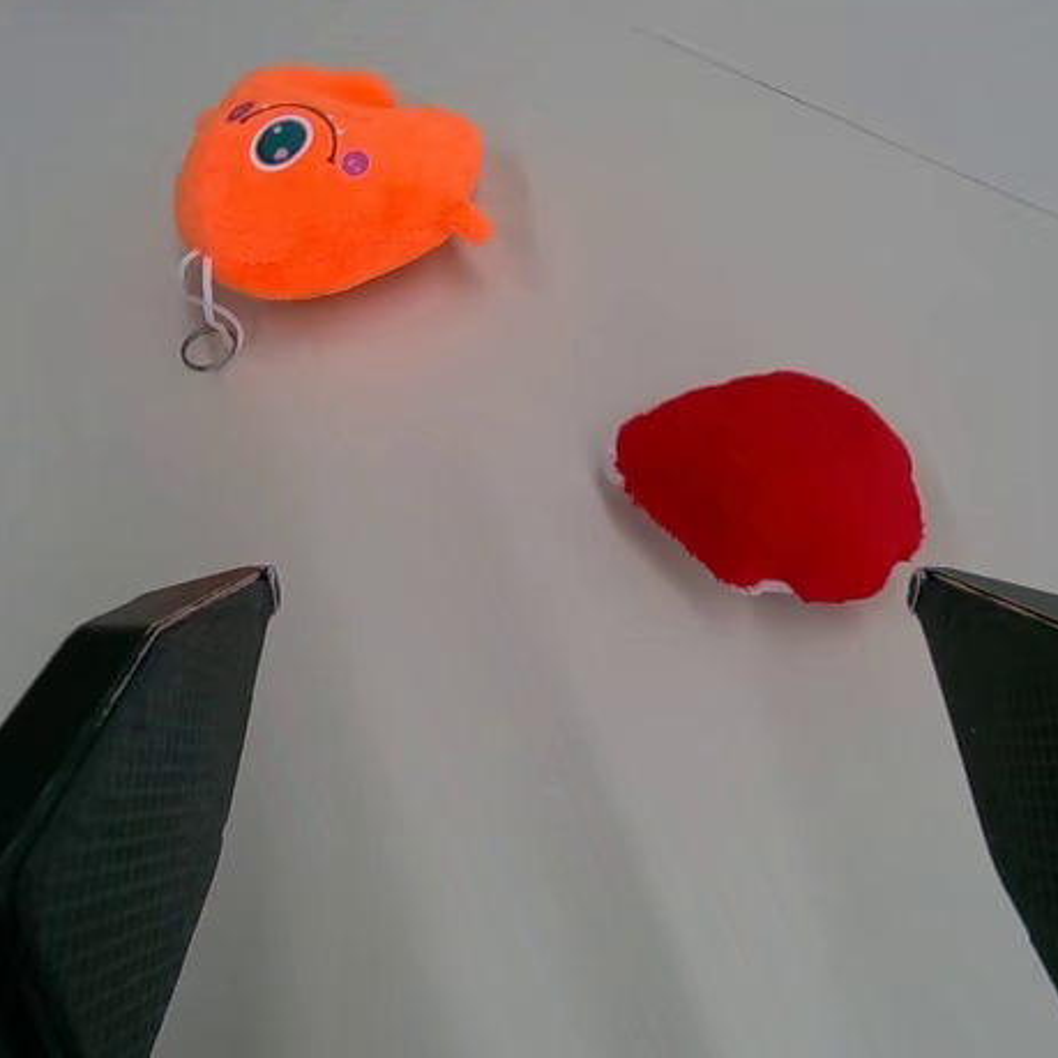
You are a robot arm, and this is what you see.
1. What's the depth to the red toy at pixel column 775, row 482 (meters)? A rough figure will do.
0.22
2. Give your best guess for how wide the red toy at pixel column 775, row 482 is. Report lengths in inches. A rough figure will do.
3
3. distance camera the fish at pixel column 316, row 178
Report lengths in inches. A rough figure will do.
10
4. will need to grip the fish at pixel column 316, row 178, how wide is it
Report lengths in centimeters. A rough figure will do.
9
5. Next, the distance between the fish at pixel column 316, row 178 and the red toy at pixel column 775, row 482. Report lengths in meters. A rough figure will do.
0.15
